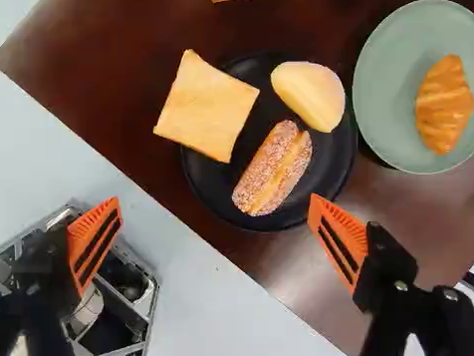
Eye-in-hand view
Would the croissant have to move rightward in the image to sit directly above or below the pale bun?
no
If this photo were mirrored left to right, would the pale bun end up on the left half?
yes
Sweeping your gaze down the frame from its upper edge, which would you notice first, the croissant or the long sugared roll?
the croissant
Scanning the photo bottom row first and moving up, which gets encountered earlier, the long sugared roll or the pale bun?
the long sugared roll
